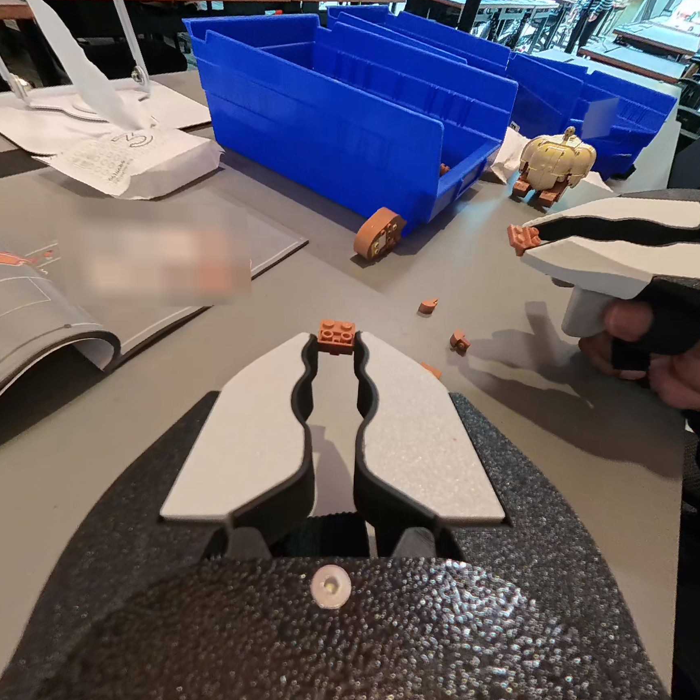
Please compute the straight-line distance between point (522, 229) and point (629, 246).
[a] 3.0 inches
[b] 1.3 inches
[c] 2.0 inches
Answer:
[c] 2.0 inches
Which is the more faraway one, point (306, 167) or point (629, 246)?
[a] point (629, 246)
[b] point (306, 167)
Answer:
[b] point (306, 167)
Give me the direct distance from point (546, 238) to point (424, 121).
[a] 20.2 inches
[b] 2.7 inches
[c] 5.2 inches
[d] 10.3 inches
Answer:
[c] 5.2 inches
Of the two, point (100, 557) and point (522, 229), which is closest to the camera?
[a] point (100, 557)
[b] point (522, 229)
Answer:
[a] point (100, 557)
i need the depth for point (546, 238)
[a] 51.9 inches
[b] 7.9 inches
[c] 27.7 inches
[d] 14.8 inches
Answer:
[b] 7.9 inches
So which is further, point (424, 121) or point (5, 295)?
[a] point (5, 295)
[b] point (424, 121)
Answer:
[b] point (424, 121)
